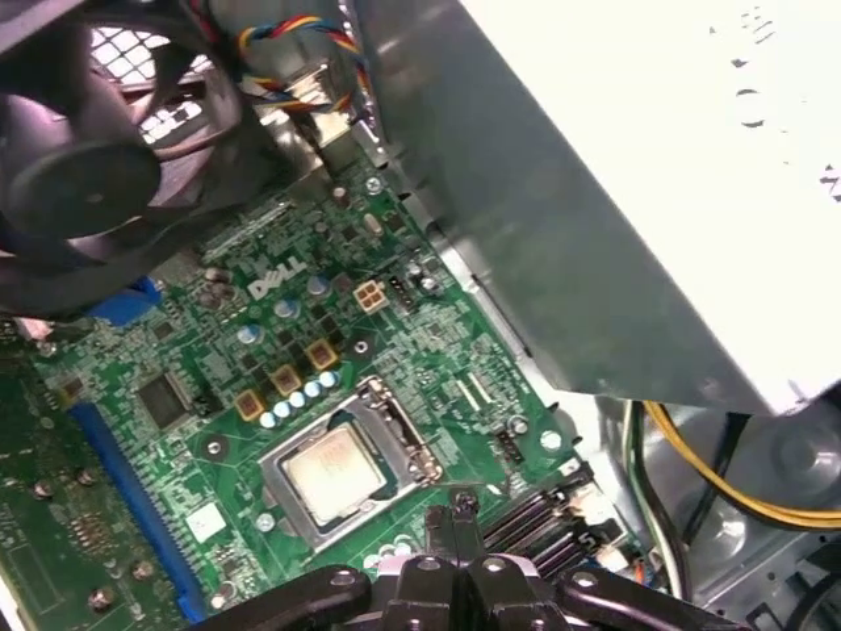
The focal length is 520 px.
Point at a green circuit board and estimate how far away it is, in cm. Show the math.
Location: (164, 377)
Edges: (160, 515), (467, 293)
Span in pixels = √((467 - 160)² + (515 - 293)²) = 379 px
Real span ≈ 16.0 cm
Depth = focal length · real span / span in pixels = 520 · 16.0 / 379 = 22.0 cm
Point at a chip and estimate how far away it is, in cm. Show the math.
Location: (164, 406)
Edges: (152, 381), (175, 422)
Span in pixels = √((175 - 152)² + (422 - 381)²) = 47 px
Real span ≈ 2.0 cm
Depth = focal length · real span / span in pixels = 520 · 2.0 / 47 = 22.1 cm
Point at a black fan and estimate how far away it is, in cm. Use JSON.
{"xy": [97, 204], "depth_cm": 13.4}
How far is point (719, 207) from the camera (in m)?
0.080
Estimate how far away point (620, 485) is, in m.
0.219
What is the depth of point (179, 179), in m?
0.169
